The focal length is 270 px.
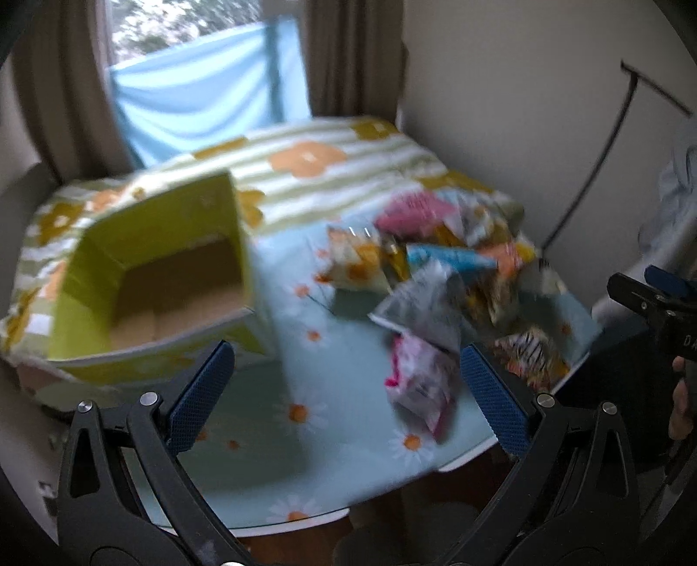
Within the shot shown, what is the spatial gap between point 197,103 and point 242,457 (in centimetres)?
157.8

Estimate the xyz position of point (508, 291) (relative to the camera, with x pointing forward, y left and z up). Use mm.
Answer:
(275, -189, -30)

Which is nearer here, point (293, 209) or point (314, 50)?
point (293, 209)

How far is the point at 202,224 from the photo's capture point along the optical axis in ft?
1.290

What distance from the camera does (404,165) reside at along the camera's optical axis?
3.111 feet

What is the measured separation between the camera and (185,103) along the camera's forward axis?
1071mm

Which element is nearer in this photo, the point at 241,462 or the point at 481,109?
the point at 241,462

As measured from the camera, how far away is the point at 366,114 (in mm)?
1384

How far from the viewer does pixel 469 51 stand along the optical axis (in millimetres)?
720

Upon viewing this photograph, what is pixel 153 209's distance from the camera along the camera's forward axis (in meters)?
0.335

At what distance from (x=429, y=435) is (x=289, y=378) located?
177 mm

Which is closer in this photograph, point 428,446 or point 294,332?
point 428,446

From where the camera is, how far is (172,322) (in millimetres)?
327

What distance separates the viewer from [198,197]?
360 millimetres

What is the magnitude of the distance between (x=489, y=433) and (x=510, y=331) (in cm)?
14.8

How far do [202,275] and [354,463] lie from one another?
340mm

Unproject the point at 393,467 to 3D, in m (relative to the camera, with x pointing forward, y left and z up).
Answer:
(0.223, -0.047, -0.214)
